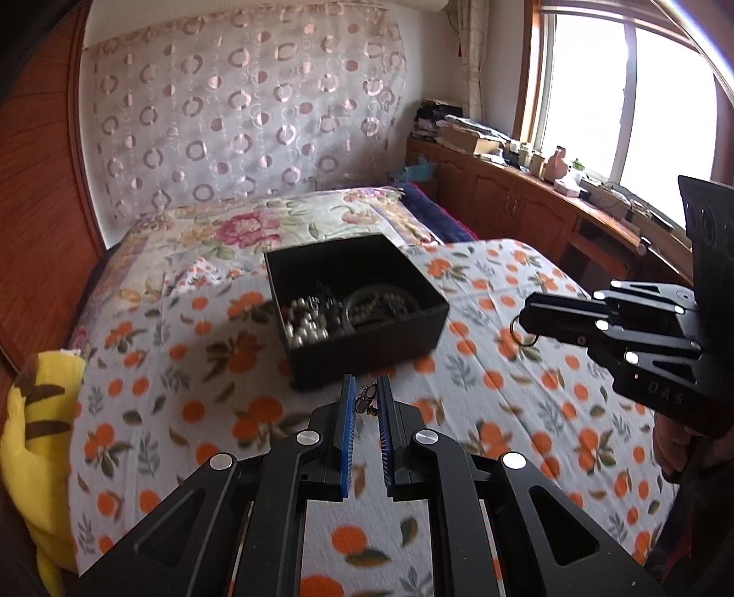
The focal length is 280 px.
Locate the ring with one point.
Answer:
(520,331)

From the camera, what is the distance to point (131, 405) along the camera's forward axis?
0.577 feet

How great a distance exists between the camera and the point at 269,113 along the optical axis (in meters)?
1.46

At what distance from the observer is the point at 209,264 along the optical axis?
777mm

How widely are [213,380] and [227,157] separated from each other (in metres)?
1.92

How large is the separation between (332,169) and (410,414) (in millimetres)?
2155

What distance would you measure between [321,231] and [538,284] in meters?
0.81

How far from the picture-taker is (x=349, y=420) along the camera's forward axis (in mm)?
90

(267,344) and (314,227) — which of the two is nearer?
(267,344)

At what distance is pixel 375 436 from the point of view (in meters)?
0.19

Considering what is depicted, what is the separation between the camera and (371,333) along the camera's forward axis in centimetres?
19.4

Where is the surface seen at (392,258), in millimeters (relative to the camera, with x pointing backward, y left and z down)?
(-280, -26, -55)

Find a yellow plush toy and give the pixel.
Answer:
(32,413)

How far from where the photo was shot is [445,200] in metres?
1.82

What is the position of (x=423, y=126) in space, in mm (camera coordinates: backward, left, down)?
(-1822, -444, -1453)

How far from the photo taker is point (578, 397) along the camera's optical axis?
0.21m

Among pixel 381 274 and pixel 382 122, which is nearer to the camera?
pixel 381 274

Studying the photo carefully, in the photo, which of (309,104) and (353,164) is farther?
(353,164)

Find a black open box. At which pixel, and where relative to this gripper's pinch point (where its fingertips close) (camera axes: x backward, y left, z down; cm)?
(358, 302), offset (-13.1, 0.7, -4.4)

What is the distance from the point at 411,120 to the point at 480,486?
2.42m

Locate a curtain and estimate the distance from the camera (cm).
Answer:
(239, 128), 144.9 cm
